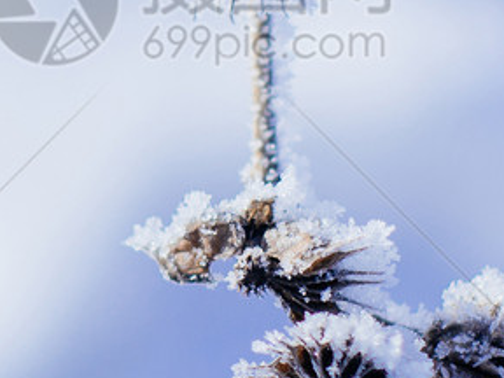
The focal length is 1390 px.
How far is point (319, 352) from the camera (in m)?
0.122
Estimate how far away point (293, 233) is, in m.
0.124
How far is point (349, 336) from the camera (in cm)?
12.1
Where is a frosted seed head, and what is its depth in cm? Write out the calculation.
Location: (270, 249)
Opposite edges: (135, 233), (389, 265)
Span in pixels = sqrt((389 - 135)**2 + (265 - 233)**2) = 256 px
True span ~ 2.3 cm
Distance = focal length * true span / span in pixels = 1390 * 2.3 / 256 = 12.5 cm
